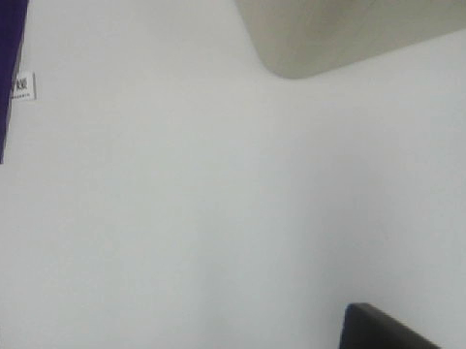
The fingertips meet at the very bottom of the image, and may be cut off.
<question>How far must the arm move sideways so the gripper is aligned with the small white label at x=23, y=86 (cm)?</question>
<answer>From here, 11.1 centimeters to the left.</answer>
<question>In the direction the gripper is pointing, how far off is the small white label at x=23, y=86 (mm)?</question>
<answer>About 312 millimeters, forward only.</answer>
